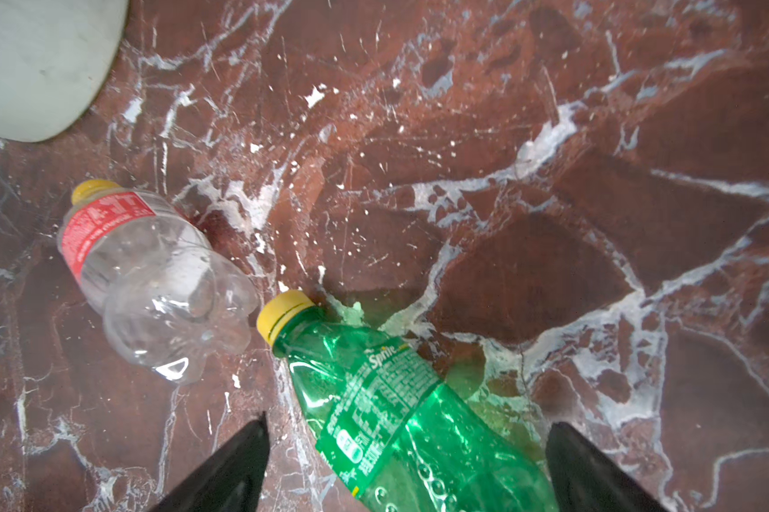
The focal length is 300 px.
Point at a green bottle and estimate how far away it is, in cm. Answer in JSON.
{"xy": [416, 456], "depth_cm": 12.0}
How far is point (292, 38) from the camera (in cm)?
18.5
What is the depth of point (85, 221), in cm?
15.8
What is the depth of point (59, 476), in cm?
24.7
